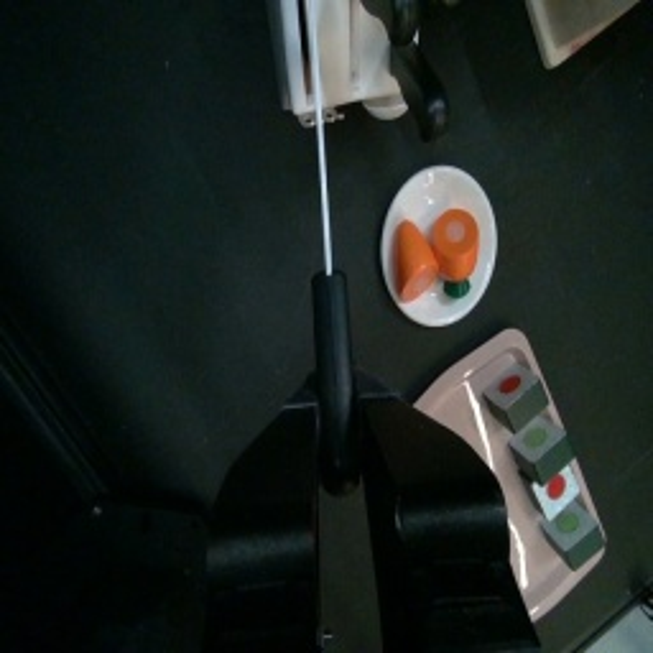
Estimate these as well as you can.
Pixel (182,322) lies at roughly 0.325 m from the camera.
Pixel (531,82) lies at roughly 0.313 m from the camera.
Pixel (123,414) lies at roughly 0.334 m from the camera.
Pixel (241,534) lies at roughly 0.070 m from the camera.
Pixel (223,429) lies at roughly 0.343 m from the camera.
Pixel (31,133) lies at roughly 0.294 m from the camera.
